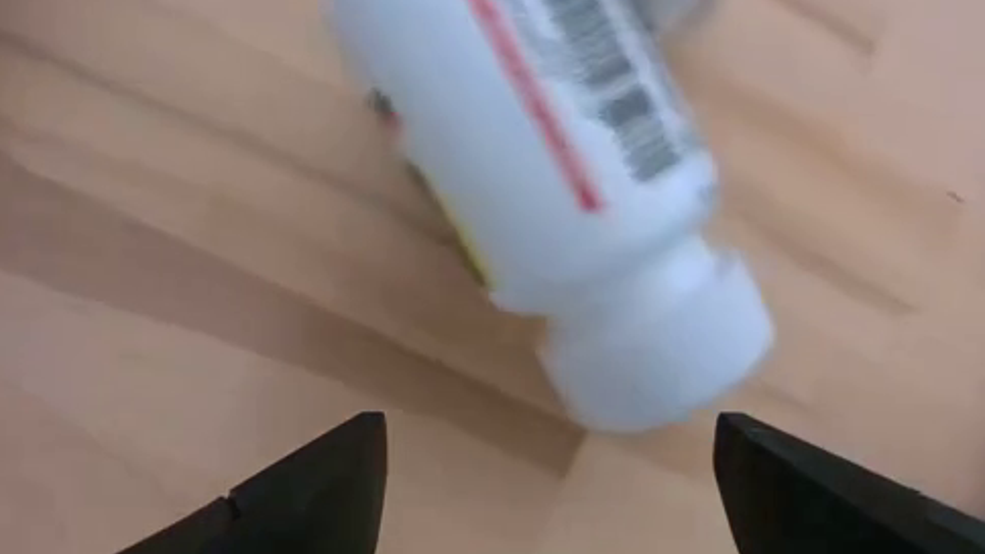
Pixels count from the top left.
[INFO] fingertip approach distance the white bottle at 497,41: 1.4cm
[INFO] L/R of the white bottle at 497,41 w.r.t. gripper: left
